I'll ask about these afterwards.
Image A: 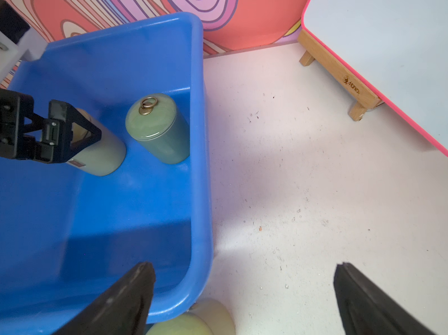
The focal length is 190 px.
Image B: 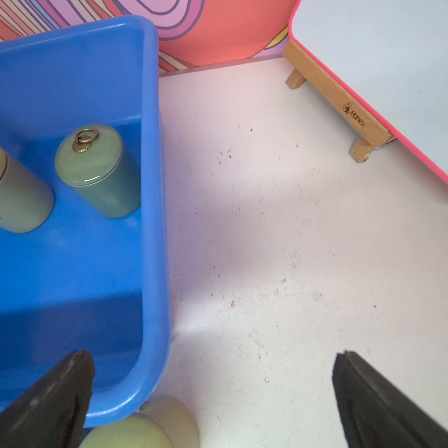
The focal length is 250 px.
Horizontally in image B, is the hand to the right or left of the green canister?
right

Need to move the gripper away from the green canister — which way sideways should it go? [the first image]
right

